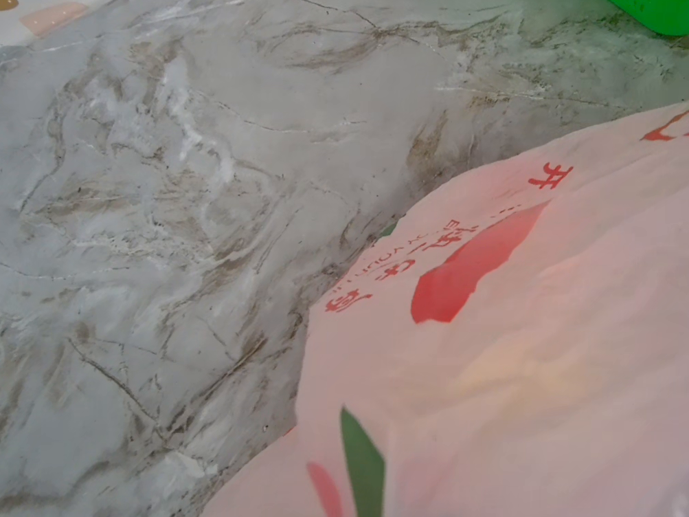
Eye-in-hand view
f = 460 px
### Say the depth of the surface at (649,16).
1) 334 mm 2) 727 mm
1

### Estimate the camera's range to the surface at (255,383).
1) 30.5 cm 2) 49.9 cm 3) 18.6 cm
1

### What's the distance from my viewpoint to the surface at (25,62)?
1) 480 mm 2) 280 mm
1

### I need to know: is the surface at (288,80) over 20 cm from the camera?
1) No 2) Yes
2

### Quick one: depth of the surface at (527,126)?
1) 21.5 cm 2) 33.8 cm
2

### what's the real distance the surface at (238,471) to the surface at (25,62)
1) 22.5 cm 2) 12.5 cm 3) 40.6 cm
3

